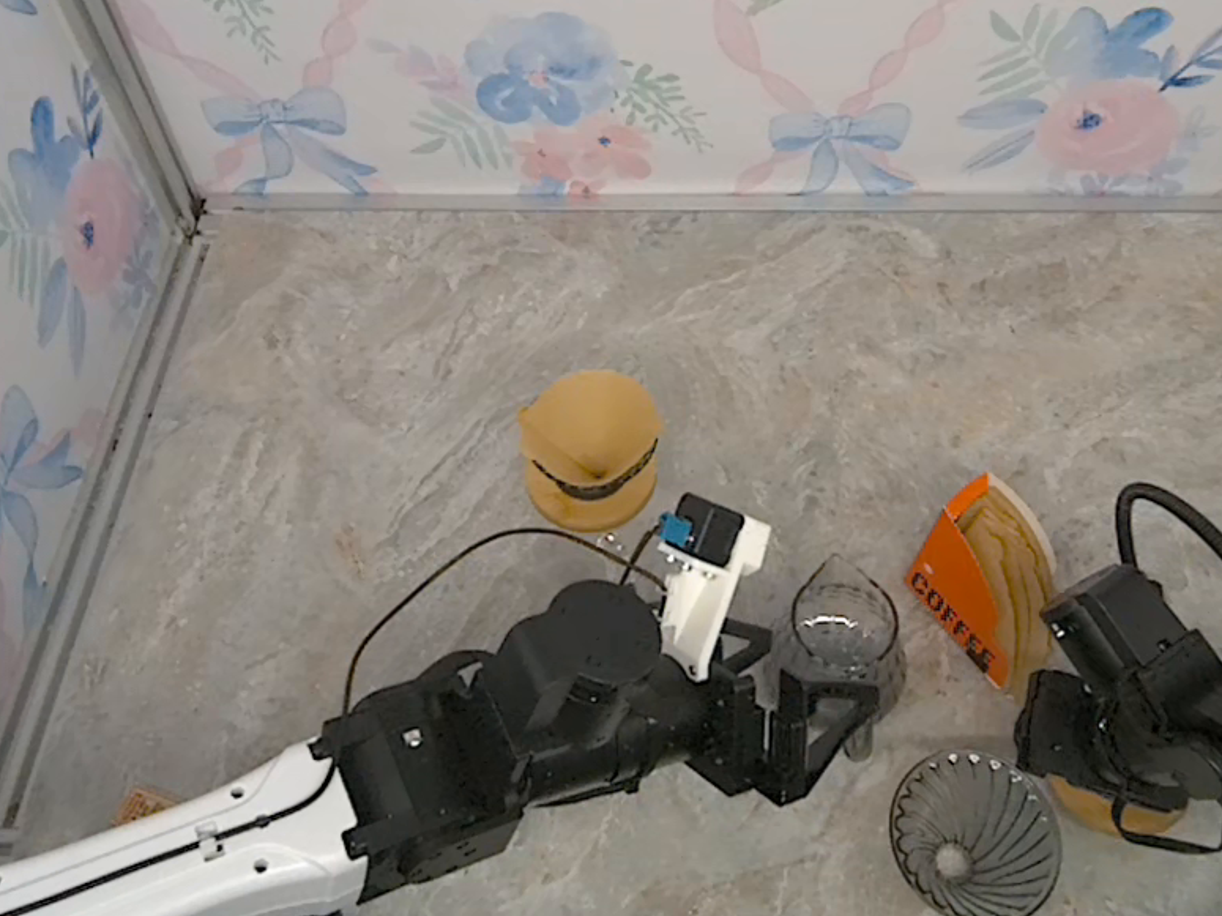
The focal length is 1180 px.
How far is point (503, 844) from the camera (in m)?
0.566
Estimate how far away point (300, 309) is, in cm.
115.7
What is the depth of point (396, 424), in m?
1.069
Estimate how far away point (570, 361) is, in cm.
111.7
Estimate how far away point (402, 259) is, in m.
1.198
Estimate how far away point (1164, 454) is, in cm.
105.4
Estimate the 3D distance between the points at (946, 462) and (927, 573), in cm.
14.9
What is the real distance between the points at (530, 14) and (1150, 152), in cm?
66.3
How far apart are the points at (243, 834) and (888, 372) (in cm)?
74.8
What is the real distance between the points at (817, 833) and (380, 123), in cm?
79.1
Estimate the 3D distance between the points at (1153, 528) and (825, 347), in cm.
33.1
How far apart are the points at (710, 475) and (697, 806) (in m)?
0.283
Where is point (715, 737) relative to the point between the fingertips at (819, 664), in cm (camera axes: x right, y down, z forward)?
-6.5, 1.5, -8.0
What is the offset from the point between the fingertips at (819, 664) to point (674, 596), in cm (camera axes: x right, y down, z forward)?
-8.6, -5.6, -6.7
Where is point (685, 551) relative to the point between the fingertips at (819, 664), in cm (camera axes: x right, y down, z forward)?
-8.0, -8.1, -7.0
